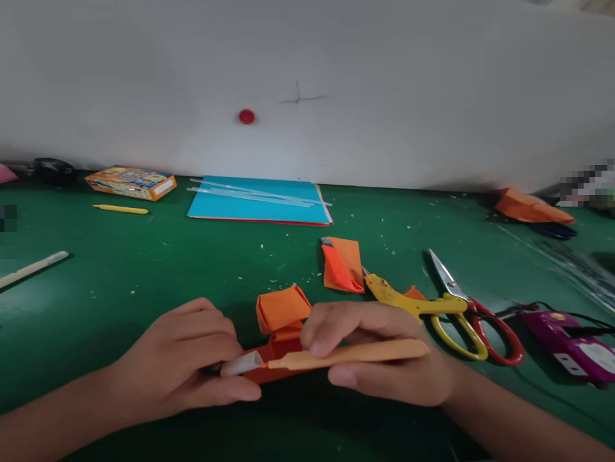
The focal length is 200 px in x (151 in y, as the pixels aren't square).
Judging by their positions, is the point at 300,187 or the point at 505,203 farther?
the point at 505,203

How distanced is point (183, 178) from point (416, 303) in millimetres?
585

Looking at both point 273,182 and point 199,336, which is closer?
point 199,336

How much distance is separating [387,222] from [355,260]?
18.6cm

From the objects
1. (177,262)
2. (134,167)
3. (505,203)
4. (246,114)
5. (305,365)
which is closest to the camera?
(305,365)

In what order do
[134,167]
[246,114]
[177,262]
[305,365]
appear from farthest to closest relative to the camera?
[134,167] → [246,114] → [177,262] → [305,365]

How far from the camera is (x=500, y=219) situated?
646 millimetres

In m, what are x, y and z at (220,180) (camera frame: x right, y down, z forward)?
(-0.228, -0.177, 0.508)

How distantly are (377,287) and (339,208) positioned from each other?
26.5 centimetres

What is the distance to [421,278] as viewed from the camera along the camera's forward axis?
1.311ft

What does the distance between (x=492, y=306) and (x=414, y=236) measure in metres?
0.195

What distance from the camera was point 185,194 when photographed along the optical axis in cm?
43.7

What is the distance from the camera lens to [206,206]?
41.6cm

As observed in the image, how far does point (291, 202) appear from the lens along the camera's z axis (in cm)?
49.2

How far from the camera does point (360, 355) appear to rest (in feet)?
0.455

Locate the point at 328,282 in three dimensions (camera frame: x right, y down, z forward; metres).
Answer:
(0.032, 0.110, 0.341)

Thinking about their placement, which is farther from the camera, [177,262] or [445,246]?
[445,246]

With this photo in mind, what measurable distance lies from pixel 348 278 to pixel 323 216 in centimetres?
19.7

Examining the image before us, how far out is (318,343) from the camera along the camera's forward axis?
0.138 m

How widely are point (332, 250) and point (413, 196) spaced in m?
0.400

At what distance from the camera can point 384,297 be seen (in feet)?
1.069

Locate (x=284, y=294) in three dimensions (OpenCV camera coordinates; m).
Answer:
(-0.028, 0.101, 0.244)

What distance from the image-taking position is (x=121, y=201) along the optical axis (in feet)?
1.241
